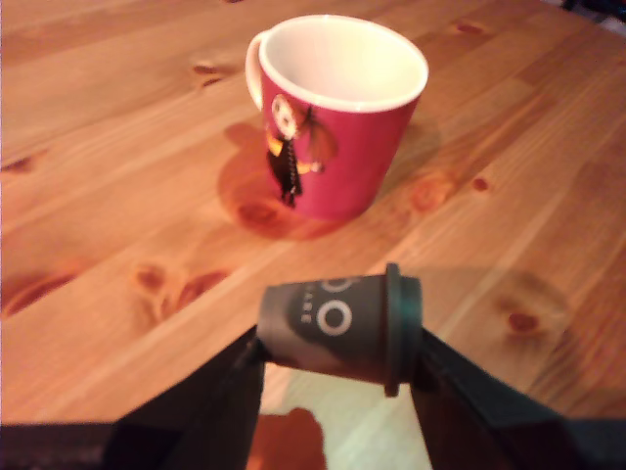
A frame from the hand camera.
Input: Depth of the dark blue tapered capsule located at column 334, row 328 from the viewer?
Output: 106 mm
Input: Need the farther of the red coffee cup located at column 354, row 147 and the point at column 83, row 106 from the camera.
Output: The point at column 83, row 106
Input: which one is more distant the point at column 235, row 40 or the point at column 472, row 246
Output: The point at column 235, row 40
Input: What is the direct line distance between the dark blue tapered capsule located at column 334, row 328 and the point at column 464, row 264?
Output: 163 mm
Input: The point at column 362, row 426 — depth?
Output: 187 mm
